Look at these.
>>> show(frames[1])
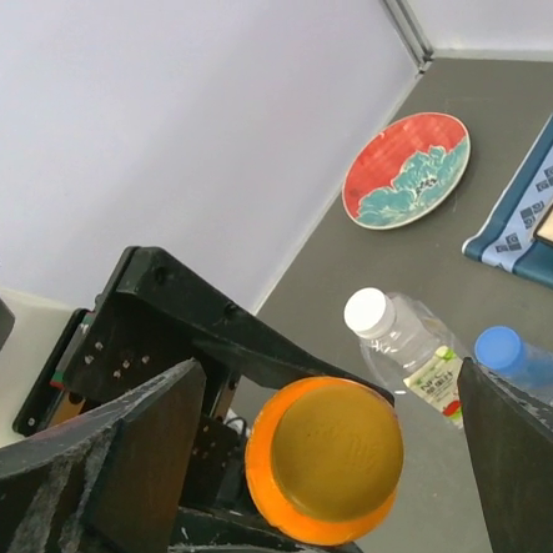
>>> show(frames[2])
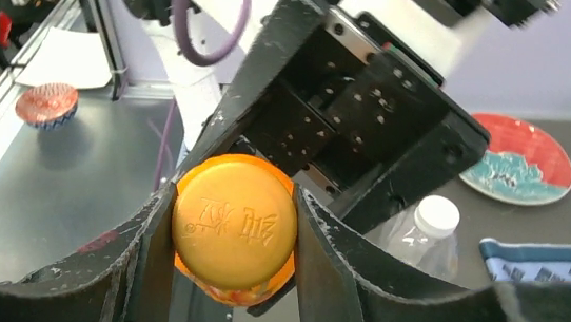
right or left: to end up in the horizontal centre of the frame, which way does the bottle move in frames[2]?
left
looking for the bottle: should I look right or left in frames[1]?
right
